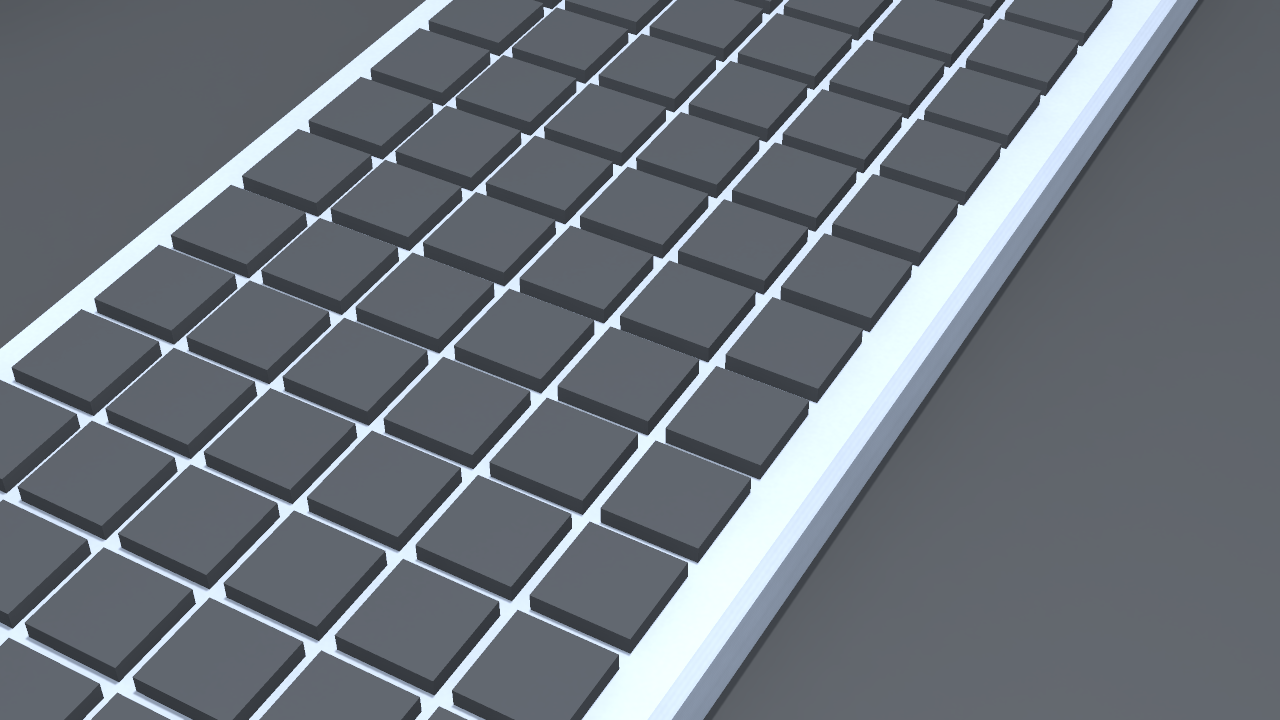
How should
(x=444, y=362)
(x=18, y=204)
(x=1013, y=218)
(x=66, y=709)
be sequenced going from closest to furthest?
1. (x=66, y=709)
2. (x=444, y=362)
3. (x=1013, y=218)
4. (x=18, y=204)

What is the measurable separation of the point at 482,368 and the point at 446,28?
0.314 feet

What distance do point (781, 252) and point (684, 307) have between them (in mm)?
21

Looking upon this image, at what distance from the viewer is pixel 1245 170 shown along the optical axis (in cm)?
37.4

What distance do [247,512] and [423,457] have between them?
27mm

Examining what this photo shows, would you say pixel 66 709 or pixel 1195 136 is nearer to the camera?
pixel 66 709

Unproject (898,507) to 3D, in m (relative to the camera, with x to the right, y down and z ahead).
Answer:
(0.040, 0.023, 0.310)

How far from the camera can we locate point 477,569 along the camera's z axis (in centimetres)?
27.8

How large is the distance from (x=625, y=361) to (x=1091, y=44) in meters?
0.128

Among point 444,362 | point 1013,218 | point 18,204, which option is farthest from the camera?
point 18,204

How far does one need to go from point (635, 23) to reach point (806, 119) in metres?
0.045

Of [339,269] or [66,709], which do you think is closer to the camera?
[66,709]

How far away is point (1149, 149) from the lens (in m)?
0.379

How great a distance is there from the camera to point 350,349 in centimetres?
31.3

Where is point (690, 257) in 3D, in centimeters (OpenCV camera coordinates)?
(0.8, -1.7, 33.0)

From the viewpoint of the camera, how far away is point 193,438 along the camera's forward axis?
29.8cm

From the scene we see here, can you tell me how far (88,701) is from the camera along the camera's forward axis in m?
0.263

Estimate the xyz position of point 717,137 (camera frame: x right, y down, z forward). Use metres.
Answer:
(0.014, -0.039, 0.354)

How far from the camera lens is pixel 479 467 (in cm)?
29.7

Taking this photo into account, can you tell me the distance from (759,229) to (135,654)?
12.6 cm

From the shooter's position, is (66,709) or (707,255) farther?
(707,255)

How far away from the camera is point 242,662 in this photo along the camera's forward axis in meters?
0.266

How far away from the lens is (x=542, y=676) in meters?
0.264
